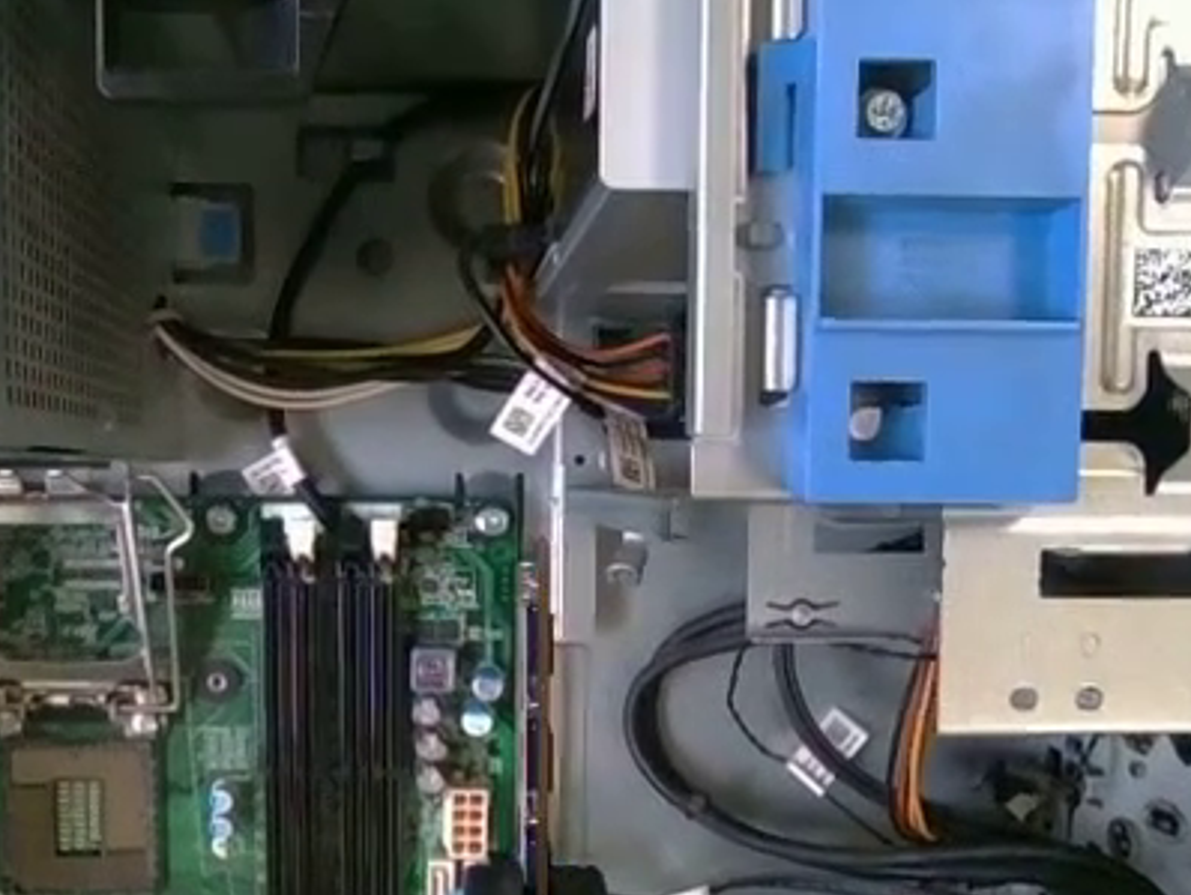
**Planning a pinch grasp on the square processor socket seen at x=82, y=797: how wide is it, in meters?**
About 0.040 m, judging by the image.

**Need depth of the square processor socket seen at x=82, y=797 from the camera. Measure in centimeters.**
Close to 32.0 cm.

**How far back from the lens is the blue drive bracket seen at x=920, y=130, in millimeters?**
It's about 164 mm away.

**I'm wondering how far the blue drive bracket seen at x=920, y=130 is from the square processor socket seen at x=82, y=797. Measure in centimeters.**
About 25.8 cm.

